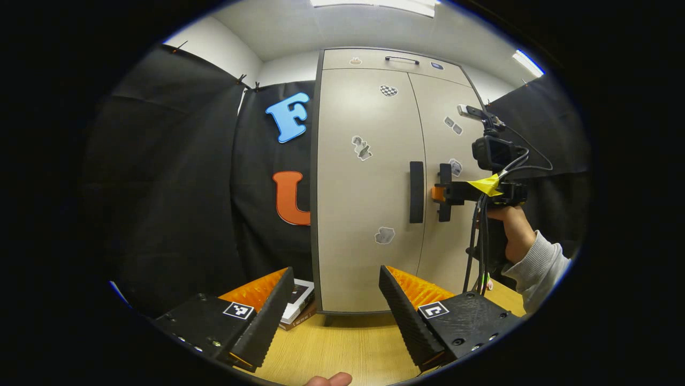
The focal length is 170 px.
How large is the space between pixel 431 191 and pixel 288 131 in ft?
2.39

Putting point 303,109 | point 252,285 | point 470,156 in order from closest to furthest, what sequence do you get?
point 252,285
point 470,156
point 303,109

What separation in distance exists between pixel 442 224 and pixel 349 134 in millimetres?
312

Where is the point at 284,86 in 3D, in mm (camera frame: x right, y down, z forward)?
(-334, -733, 778)

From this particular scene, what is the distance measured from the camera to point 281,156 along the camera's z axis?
77.8 cm

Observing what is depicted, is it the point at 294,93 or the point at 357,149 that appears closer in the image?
the point at 357,149

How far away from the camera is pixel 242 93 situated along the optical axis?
27.14 inches

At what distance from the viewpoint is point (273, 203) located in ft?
2.51

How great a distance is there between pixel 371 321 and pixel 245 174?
88.2cm

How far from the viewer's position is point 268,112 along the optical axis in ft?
2.52

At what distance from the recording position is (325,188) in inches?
13.99

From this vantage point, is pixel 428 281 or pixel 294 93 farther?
pixel 294 93

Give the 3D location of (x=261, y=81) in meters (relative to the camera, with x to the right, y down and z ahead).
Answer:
(-0.508, -0.822, 0.773)

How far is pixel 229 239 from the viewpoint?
0.64 m

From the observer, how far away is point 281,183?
76.7 cm

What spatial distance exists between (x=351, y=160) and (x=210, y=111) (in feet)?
2.37

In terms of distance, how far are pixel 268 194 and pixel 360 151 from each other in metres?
0.57

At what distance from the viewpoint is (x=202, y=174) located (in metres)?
0.52

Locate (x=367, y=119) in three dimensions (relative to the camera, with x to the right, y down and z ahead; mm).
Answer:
(58, -191, 345)

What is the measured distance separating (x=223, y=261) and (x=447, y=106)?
3.394ft

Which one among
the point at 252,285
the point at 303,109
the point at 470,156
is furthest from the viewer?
the point at 303,109

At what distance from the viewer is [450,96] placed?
0.32 meters

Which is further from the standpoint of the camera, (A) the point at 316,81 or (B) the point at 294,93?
(B) the point at 294,93
